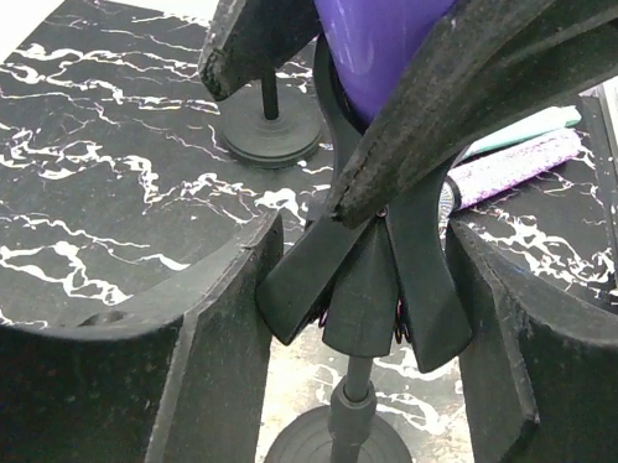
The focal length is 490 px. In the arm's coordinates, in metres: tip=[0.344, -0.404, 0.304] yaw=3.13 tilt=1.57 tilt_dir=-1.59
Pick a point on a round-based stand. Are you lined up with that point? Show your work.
Round-based stand: at (304, 441)
Where the gripper would land, going straight down: (364, 229)
Error right in the image ≈ -0.013 m
Error up in the image ≈ -0.005 m
Image right, in the arm's axes = (cos(yaw), sin(yaw)) = (cos(3.13), sin(3.13)) = (-1.000, 0.012)
Image up, in the arm's axes = (-sin(yaw), cos(yaw)) = (-0.012, -1.000)
Move = error right × image right + error up × image up = -0.013 × (-1.000, 0.012) + (-0.005) × (-0.012, -1.000) = (0.013, 0.005) m
New position = tip + move = (0.344, -0.404) + (0.013, 0.005) = (0.357, -0.399) m
Length of the move = √(0.013² + 0.005²) = 0.014 m
Lined up (within 0.02 m)? 0.014 < 0.02, so yes
